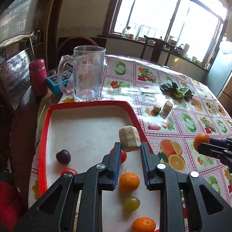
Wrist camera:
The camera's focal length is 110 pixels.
nearer to lens (the red-rimmed tray at <47, 136> / the orange at <201, 138>)	the orange
depth of the dark plum at <63, 156>	15.4 centimeters
distance from camera to the pale corn-cob chunk at <129, 138>	12.4 centimeters
the pale corn-cob chunk at <129, 138> width across	2.4 centimeters
